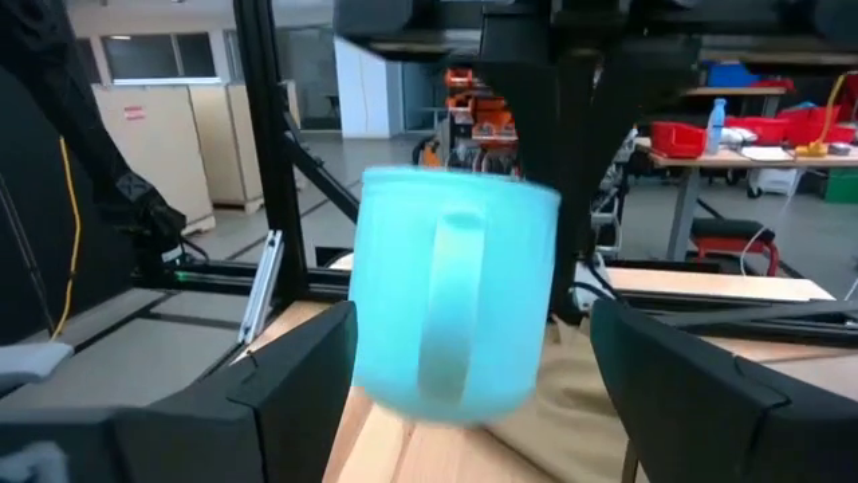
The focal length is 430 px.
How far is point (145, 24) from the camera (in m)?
4.08
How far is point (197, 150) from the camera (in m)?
3.36
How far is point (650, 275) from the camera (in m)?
0.65
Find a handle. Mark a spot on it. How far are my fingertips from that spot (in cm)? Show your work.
Where the fingertips would meet: at (472, 316), depth ≈ 10.9 cm
Handle: at (455, 302), depth ≈ 14.5 cm
Forward = object depth - fingertip depth = 14.5 - 10.9 = 3.6 cm
Right of the fingertips ≈ -0.2 cm
Down from the fingertips ≈ 0.2 cm
Straight-line distance = √(forward² + right² + down²) = √(3.6² + (-0.2)² + 0.2²) = 3.6 cm
